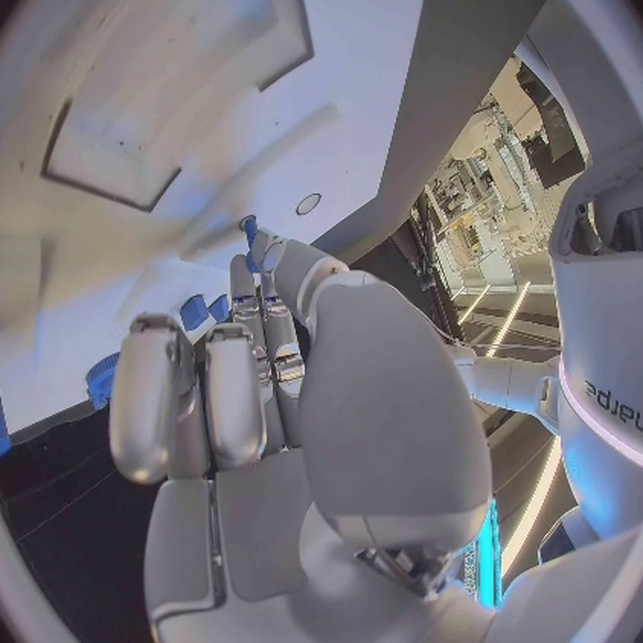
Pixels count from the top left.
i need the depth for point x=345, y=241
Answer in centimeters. 35.3 cm
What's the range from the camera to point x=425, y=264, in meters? 0.651 m
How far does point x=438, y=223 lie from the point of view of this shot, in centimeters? 262.2 cm
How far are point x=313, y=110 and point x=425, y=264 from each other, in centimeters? 68.5 cm
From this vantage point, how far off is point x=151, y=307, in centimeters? 12.2 cm
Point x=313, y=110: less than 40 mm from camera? no
